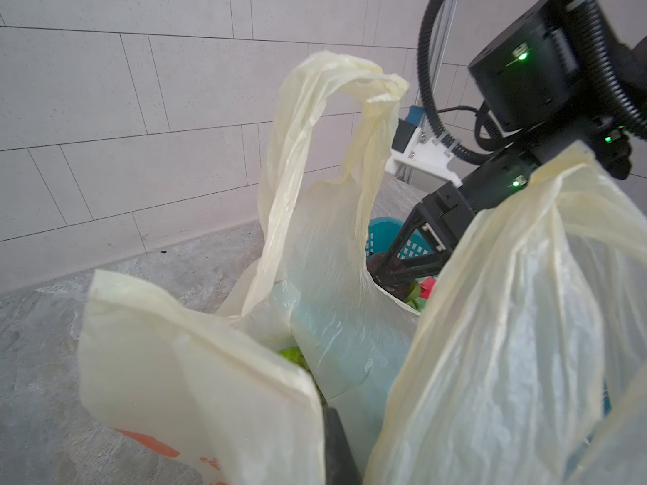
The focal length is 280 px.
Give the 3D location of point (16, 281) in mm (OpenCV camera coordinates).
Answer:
(-484, 57, 433)

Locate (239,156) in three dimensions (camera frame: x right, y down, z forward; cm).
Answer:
(-17.1, -16.3, 57.4)

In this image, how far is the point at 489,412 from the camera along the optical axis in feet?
0.21

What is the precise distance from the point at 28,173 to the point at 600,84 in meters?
0.65

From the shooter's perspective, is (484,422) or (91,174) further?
(91,174)

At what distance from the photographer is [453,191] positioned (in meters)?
0.25

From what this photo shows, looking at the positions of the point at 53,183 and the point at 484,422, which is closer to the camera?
the point at 484,422

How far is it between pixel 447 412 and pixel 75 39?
1.815 feet

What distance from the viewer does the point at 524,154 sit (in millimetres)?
232

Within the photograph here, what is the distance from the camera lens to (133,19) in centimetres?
39.8

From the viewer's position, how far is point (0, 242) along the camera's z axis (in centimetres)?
42.0

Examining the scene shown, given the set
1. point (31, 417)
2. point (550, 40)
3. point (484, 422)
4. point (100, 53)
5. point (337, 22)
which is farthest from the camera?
point (337, 22)

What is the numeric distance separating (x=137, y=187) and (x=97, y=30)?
0.21m

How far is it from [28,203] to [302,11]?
0.54m

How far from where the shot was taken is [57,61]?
375 millimetres

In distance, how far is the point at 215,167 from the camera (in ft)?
1.82

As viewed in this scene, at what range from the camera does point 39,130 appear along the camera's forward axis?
0.39m

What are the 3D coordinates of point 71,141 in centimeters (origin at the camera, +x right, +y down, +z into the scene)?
(-37.6, -14.0, 41.9)

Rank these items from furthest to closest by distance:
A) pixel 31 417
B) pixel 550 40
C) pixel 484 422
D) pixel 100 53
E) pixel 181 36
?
pixel 181 36 > pixel 100 53 > pixel 31 417 > pixel 550 40 > pixel 484 422

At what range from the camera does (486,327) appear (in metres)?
0.07

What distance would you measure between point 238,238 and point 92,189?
0.24m

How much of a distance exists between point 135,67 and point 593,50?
529 millimetres
